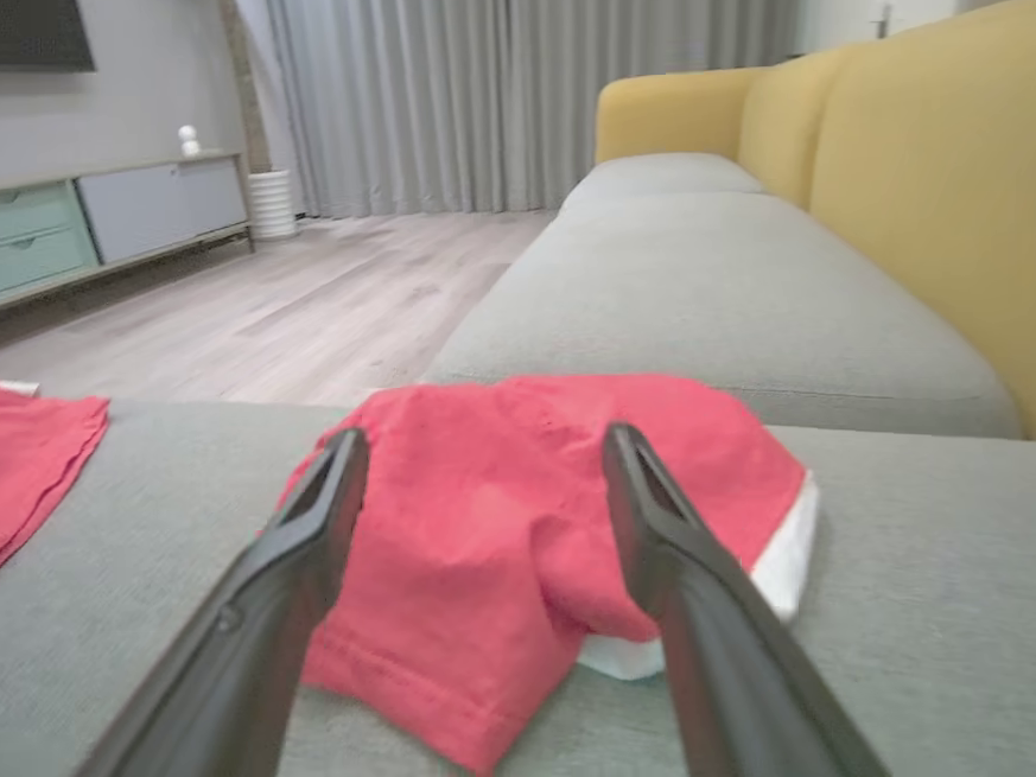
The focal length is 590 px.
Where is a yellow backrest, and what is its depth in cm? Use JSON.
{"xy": [1027, 167], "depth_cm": 53.5}
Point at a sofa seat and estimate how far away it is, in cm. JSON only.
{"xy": [699, 286], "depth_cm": 66.7}
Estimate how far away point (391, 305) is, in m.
1.949
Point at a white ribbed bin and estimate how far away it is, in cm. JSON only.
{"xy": [272, 227], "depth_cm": 319.6}
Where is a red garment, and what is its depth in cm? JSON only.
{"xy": [483, 579], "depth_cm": 19.8}
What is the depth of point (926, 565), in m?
0.247
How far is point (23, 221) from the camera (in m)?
1.864
